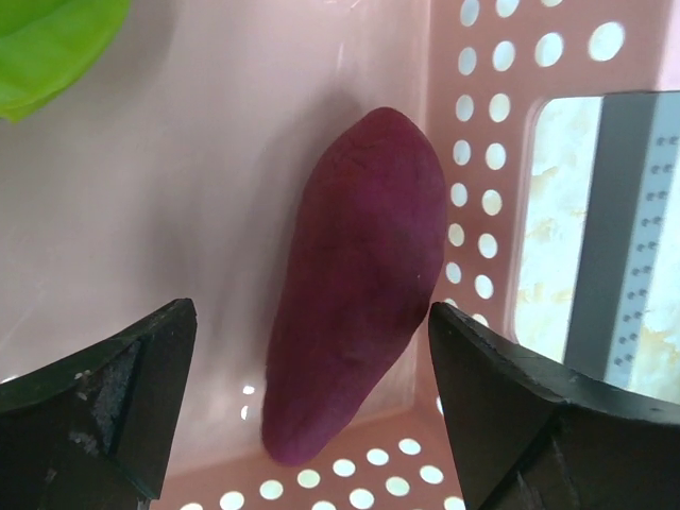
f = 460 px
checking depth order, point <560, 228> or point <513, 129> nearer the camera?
point <513, 129>
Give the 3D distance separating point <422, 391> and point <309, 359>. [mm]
86
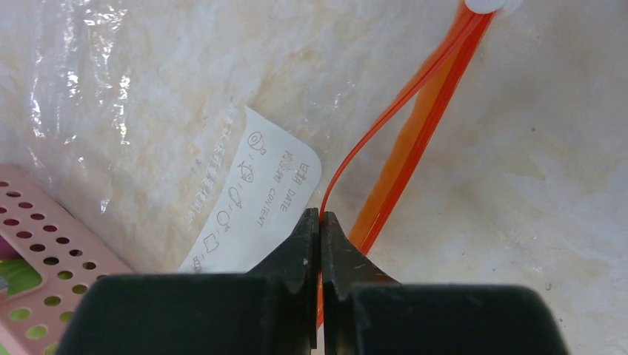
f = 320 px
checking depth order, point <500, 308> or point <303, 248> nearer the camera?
point <500, 308>
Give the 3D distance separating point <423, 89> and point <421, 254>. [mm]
79
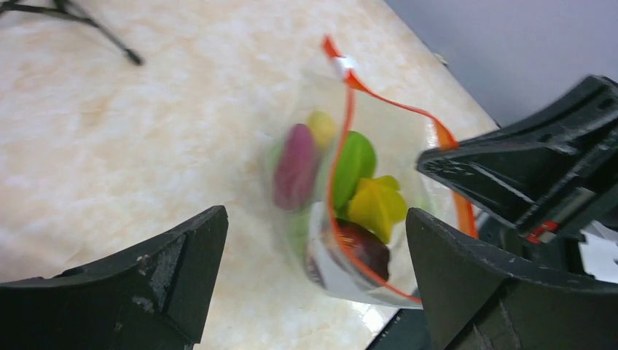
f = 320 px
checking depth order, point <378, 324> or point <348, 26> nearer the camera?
point <378, 324>
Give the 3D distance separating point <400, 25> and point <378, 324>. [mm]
532
